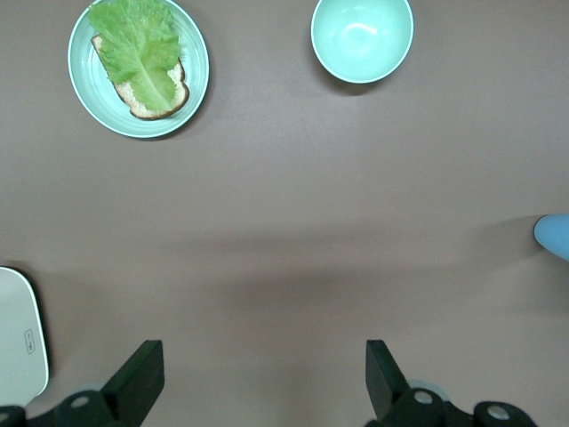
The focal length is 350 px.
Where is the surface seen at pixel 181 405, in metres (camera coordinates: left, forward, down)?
(0.187, 0.605, 0.332)

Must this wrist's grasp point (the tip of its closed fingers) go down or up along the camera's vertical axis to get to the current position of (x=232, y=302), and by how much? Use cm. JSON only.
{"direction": "down", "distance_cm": 8.0}

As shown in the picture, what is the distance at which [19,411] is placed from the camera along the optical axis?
3.88 inches

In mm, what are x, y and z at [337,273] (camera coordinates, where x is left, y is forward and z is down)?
(-82, 565, 92)

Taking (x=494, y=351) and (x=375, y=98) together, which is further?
(x=494, y=351)

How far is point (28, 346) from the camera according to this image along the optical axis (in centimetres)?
54.0

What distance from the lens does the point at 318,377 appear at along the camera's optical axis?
23.49 inches

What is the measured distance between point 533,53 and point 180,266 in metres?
0.63

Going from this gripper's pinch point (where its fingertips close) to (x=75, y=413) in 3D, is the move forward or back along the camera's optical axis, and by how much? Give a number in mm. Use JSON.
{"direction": "back", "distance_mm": 66}

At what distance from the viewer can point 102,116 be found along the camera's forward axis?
50.2 cm

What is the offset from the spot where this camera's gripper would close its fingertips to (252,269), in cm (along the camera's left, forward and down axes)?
(4.6, 39.9, 2.4)

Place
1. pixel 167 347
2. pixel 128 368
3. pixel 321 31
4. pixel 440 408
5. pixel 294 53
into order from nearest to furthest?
pixel 440 408 → pixel 128 368 → pixel 321 31 → pixel 294 53 → pixel 167 347

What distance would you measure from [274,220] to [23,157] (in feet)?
1.31

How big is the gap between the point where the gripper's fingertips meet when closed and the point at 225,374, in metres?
0.49

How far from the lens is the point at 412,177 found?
21.22 inches

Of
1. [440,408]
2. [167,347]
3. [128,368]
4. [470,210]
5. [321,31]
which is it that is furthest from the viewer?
[167,347]

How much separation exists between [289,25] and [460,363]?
2.031 feet

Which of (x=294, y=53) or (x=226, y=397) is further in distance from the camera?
(x=226, y=397)

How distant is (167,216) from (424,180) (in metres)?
0.41

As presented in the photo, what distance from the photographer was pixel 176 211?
54.6 centimetres

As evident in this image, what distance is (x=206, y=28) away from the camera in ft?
1.64

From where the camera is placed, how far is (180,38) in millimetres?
492

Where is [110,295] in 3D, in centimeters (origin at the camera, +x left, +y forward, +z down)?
(29.4, 56.9, 13.0)

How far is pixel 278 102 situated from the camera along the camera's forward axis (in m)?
0.52

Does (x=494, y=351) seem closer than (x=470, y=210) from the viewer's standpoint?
No

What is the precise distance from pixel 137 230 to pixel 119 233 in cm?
2.9

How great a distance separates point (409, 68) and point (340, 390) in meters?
0.54
